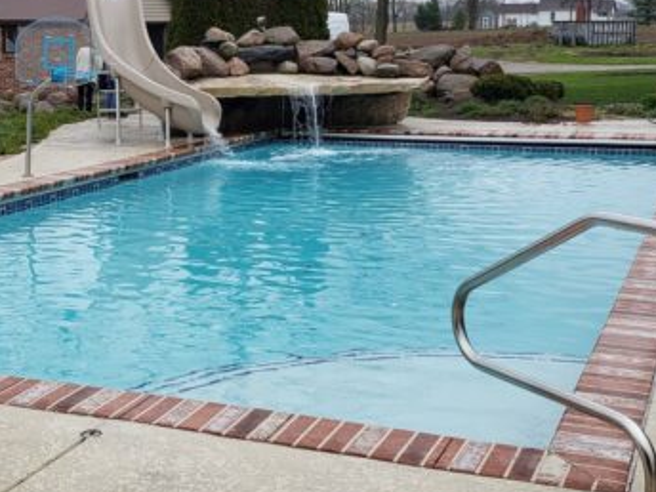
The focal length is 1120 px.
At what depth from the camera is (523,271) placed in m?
7.41

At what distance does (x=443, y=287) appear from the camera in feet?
22.9

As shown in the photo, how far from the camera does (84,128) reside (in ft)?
50.0

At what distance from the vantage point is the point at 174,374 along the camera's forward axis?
17.5 ft

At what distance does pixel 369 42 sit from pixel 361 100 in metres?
1.32

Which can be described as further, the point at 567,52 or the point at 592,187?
the point at 567,52

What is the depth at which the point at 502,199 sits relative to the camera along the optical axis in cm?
1028

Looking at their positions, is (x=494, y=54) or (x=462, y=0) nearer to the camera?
(x=494, y=54)

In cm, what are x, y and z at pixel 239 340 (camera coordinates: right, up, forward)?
(-47, -49, 588)

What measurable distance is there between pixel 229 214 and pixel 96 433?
600cm

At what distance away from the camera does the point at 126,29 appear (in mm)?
13819

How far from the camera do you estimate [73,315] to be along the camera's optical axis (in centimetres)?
629

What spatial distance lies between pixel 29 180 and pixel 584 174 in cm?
574

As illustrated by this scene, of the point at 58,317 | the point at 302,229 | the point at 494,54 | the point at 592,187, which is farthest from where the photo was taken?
the point at 494,54

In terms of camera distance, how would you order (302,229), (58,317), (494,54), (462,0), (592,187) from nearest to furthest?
(58,317) → (302,229) → (592,187) → (494,54) → (462,0)

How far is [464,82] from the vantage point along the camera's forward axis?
19.8 meters

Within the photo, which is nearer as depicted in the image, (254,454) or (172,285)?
(254,454)

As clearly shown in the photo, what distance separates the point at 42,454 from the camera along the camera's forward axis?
3415mm

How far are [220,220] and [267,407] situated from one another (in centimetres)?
451

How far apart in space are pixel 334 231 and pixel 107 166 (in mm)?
3257

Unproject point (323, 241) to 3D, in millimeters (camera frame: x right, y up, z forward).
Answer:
(-39, 36, 8425)

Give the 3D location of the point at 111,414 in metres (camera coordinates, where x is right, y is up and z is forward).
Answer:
(-0.73, -0.57, 3.77)

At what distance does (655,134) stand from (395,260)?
743cm
